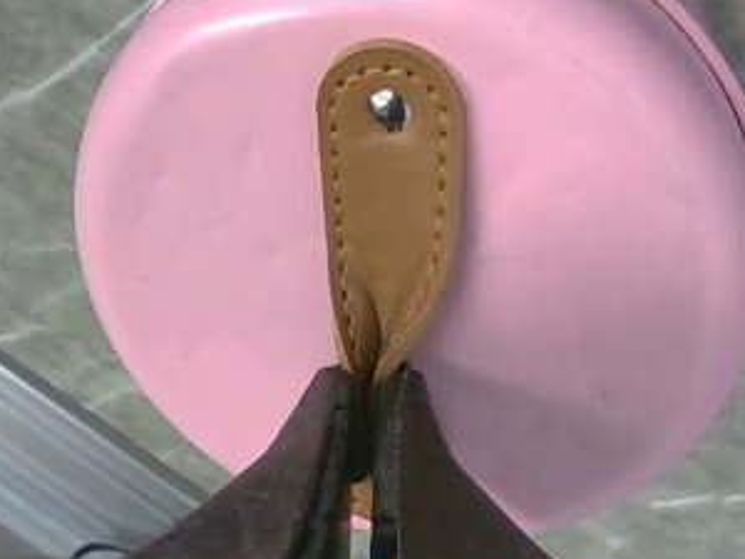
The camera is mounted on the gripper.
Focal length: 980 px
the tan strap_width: 0.7 in
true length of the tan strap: 1.8 in
